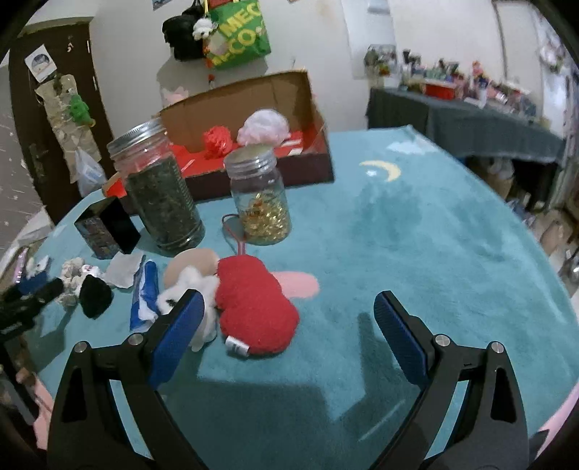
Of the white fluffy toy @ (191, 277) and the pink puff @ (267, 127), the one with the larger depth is the pink puff.
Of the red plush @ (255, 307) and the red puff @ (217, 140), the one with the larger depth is the red puff.
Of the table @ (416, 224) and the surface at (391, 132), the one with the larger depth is the surface at (391, 132).
